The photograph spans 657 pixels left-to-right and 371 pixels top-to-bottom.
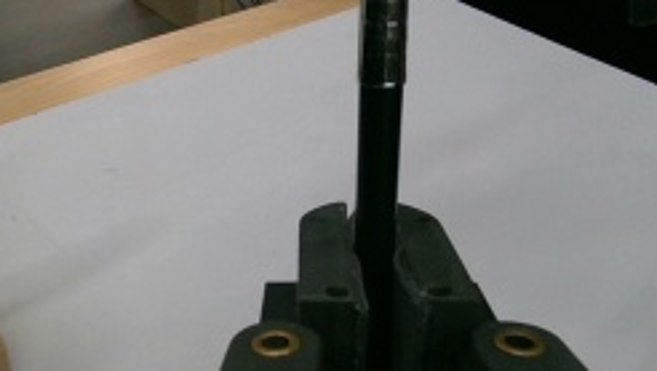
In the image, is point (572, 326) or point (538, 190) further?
point (538, 190)

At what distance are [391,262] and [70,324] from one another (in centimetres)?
22.2

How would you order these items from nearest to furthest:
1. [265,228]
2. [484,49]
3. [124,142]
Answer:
[265,228] < [124,142] < [484,49]

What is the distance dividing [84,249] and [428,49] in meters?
0.329

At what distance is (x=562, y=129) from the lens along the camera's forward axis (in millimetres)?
413

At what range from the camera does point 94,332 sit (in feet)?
0.853

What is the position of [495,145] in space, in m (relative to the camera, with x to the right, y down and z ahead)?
(0.111, -0.026, 0.394)

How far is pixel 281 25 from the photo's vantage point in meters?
0.571

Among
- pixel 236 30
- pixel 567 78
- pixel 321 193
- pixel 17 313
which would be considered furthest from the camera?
pixel 236 30

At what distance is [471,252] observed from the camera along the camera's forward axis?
315 mm

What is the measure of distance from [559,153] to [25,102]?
0.394 m

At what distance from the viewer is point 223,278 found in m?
0.290

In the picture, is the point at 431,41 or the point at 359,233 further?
the point at 431,41

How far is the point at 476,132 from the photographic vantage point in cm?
40.7

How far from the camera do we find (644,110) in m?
0.439

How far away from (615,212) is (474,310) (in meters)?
0.306

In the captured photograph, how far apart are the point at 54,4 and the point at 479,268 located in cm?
212.2

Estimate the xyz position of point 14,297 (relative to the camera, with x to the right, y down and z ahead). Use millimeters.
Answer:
(-153, 55, 272)

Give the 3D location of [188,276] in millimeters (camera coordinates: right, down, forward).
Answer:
(-71, 46, 290)

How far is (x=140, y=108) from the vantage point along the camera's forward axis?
0.408m

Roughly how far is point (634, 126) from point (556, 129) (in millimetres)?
58

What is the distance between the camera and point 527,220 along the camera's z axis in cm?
33.7

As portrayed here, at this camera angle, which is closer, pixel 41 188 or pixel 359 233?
pixel 359 233
